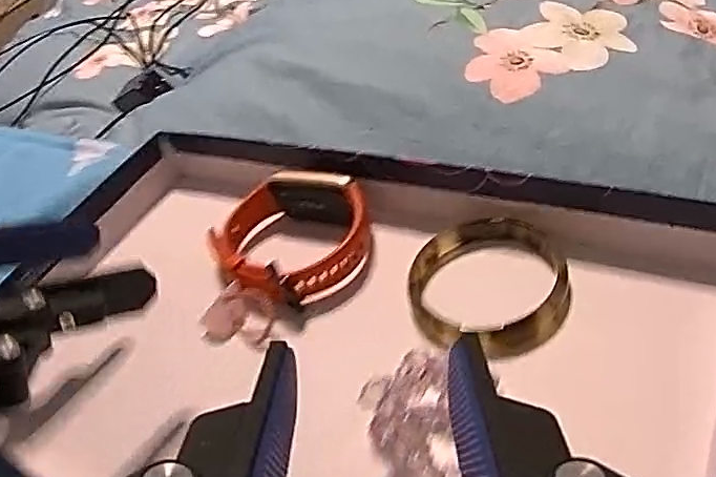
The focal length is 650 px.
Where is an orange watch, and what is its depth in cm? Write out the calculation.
Pixel: (303, 196)
Endpoints: (237, 285), (359, 187)
Apparent size = √((359 − 237)² + (285 − 187)²) = 156 px
Physical size ≈ 6.6 cm
Depth = focal length × physical size / apparent size = 650 × 6.6 / 156 = 27.5 cm
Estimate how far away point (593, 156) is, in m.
0.411
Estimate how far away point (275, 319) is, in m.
0.260
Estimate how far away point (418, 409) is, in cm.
21.3
